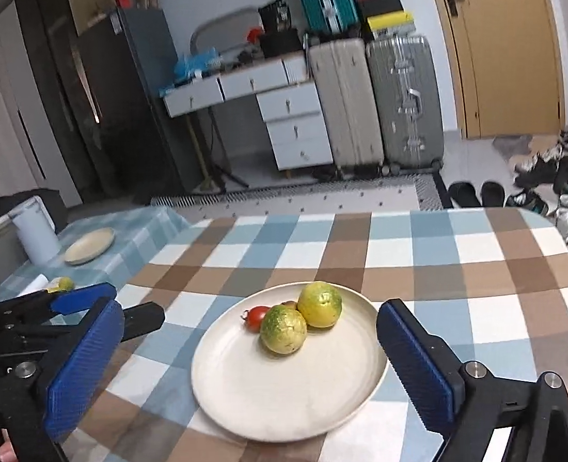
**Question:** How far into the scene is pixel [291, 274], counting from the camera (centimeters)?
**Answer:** 44.0 cm

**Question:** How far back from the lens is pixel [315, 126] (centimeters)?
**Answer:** 169.4 cm

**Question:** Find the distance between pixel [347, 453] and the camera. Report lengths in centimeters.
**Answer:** 20.9 cm

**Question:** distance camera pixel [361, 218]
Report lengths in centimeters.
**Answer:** 52.1 cm

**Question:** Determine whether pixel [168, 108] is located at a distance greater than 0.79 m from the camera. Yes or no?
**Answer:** yes

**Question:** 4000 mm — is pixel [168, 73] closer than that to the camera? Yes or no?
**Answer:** yes

